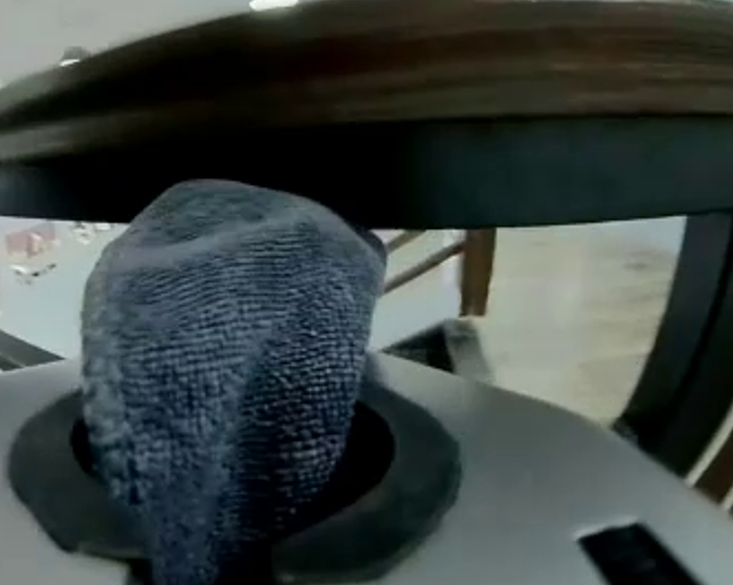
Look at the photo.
### distance camera the spot at 427,301
Use feet.
5.7

### Could you check if the spot at 431,327 is closer to the camera than 12ft?
yep

### depth of the spot at 491,341
Use feet.
5.0

### The spot at 433,281 — depth? Use feet.
5.7

### Find the depth of the spot at 409,299. Use feet.
5.8

### Need depth of the spot at 425,349 from the camera. Use feet.
5.6

### I need the actual distance from the spot at 491,341 to the spot at 433,281, not the on-screen one. Use feet.
1.3

